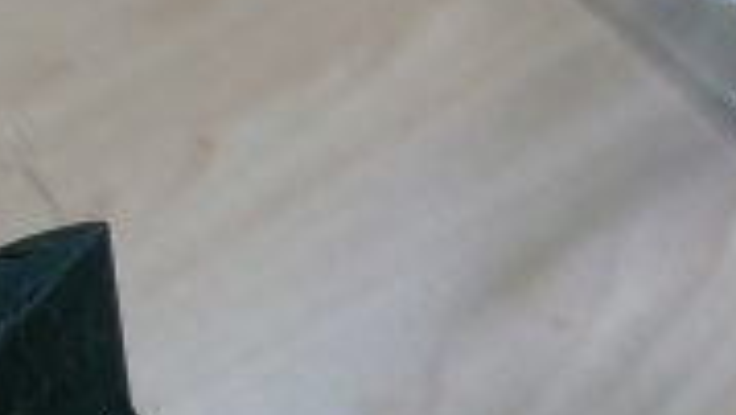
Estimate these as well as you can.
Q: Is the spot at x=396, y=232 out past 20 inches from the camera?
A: nope
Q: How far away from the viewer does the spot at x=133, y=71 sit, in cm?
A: 28.5 centimeters
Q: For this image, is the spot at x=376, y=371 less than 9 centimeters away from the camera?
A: nope
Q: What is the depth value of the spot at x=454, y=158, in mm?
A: 246 millimeters
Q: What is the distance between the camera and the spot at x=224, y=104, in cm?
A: 27.1 centimeters
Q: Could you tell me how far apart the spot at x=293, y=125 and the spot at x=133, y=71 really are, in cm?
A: 5.9 centimeters
